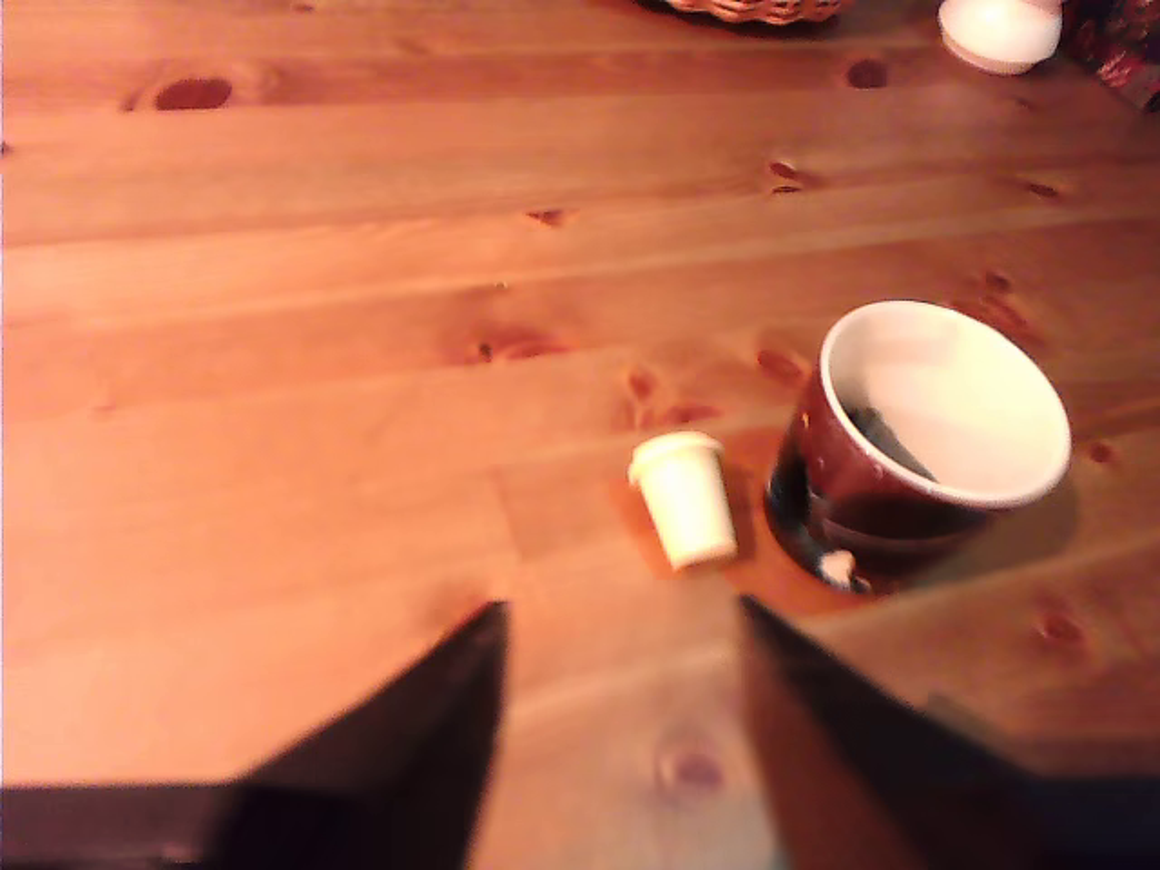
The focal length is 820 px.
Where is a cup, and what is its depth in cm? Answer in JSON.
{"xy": [928, 430], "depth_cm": 31.5}
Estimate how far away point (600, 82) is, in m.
0.482
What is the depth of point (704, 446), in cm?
29.6
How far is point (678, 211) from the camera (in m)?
0.425
